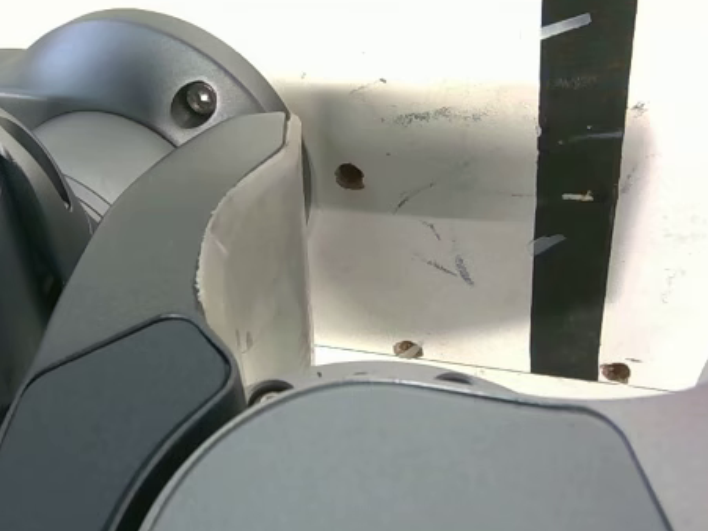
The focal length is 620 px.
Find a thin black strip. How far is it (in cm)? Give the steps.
Position in the image: (587, 113)
Endpoints: (539, 109), (625, 118)
Apparent span = sqrt((625 - 539)^2 + (118 - 109)^2) = 86 px
True span ≈ 2.0 cm
Distance from the camera = focal length * true span / apparent span = 620 * 2.0 / 86 = 14.4 cm
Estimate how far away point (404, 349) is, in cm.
21.5
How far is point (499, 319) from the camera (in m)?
0.196
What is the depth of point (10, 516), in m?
0.057
